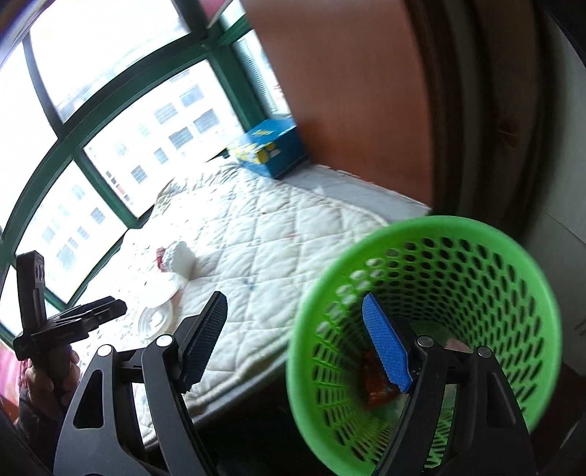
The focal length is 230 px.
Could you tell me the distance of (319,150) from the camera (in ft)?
1.43

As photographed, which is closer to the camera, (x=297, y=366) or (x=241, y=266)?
(x=297, y=366)

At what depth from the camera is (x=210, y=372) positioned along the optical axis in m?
0.24

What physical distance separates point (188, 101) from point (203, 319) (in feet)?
2.85

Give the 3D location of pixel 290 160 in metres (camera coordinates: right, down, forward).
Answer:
(-0.011, -0.178, 0.510)

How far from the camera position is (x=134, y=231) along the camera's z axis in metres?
0.65

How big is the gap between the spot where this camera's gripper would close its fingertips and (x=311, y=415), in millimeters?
104

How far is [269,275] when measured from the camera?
1.057 ft

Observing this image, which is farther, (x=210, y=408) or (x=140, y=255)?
(x=140, y=255)

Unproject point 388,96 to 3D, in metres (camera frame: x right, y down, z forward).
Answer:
(0.114, -0.171, 0.221)

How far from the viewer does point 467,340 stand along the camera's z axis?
25.5 cm

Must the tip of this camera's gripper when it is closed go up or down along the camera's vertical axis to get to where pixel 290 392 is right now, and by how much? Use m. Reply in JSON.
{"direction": "down", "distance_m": 0.092}

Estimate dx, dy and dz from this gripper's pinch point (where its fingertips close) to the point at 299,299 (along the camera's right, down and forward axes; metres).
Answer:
(0.004, 0.042, 0.145)

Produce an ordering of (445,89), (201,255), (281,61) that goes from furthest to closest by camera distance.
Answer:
(201,255), (281,61), (445,89)

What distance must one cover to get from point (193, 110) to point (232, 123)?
0.17 meters

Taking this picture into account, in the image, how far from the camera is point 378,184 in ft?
1.20

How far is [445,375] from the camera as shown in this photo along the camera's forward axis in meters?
0.05

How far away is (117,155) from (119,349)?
654 mm

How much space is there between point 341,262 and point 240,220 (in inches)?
11.09

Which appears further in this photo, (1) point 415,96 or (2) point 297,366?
(1) point 415,96

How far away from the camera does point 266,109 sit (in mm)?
798

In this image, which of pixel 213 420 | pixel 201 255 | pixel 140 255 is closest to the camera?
pixel 213 420

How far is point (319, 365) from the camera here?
191 mm

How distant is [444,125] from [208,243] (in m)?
0.45

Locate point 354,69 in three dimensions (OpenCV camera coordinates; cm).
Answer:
(7.6, -21.5, 22.5)

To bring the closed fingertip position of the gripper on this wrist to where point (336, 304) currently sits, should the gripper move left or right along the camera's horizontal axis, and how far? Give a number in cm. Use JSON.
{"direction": "right", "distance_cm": 4.2}

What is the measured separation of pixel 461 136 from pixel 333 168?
0.27 meters
